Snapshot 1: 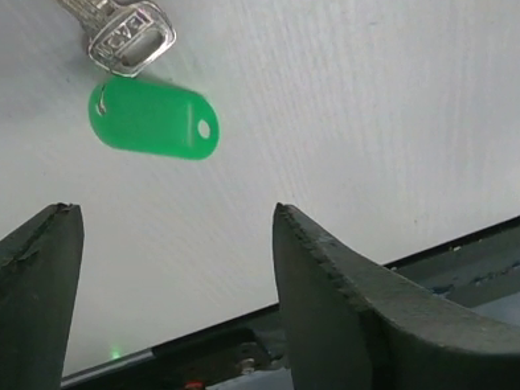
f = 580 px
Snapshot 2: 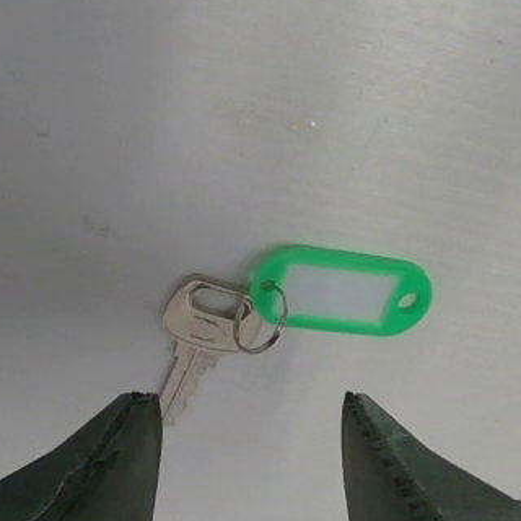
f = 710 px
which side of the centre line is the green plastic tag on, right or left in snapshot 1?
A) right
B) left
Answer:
B
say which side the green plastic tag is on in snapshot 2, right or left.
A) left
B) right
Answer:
B
